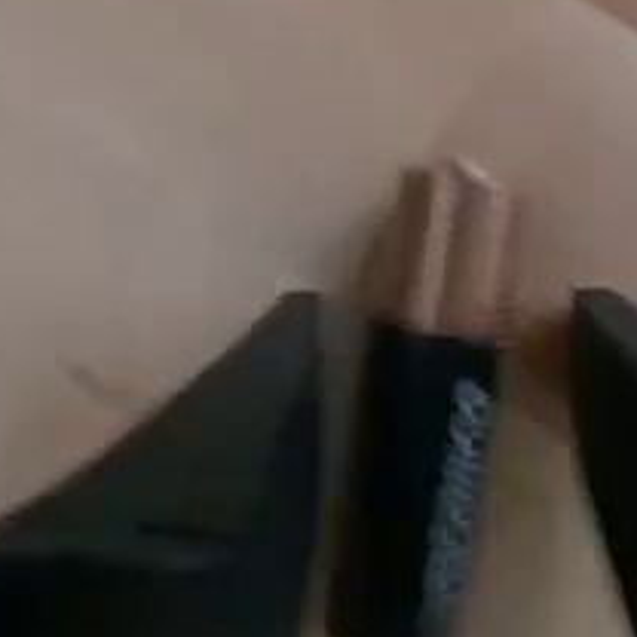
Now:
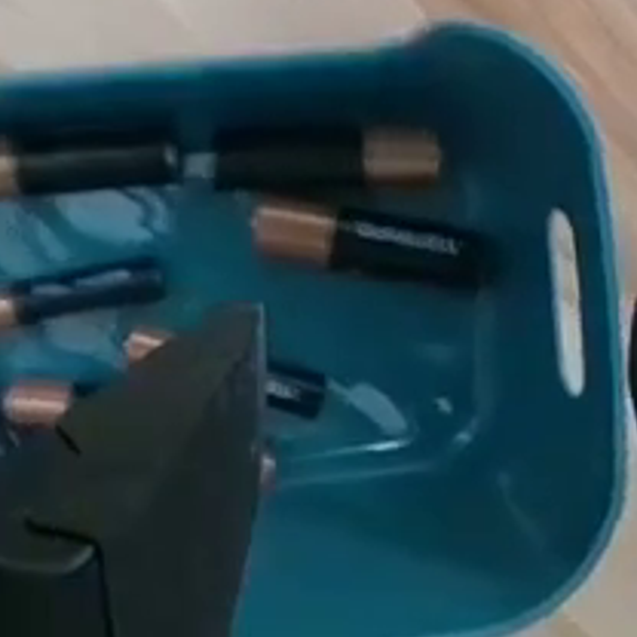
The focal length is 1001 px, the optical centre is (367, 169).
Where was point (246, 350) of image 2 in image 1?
on the gripper
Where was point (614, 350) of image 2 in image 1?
moved
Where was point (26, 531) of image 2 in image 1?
on the gripper
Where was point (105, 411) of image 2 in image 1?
on the gripper
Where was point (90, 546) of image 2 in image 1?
on the gripper
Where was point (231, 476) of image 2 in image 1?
on the gripper
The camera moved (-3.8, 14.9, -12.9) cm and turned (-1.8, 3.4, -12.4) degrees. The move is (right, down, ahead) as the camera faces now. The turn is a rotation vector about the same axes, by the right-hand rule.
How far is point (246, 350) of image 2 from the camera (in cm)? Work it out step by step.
Match in image 1: it moves with the camera, so can't triangulate
Depth by eye: about 9.1 cm
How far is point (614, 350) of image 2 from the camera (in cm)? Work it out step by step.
Match in image 1: it moved, so can't triangulate
Depth by eye: about 16.8 cm
